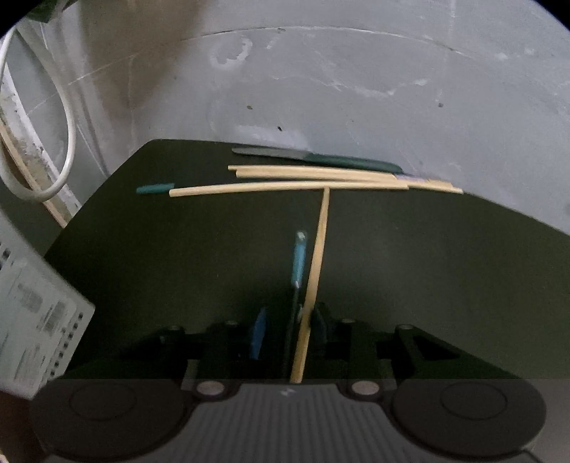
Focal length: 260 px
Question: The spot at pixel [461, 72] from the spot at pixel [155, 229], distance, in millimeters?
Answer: Best guess: 309 millimeters.

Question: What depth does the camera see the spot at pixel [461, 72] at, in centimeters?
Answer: Its depth is about 14.9 centimeters.

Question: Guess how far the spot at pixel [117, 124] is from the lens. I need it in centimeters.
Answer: 34.1 centimeters, roughly.

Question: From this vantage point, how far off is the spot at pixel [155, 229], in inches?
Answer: About 8.9 inches from the camera.

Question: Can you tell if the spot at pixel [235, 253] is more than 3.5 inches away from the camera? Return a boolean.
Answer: true

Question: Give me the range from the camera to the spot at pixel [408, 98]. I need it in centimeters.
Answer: Around 19.2 centimeters.

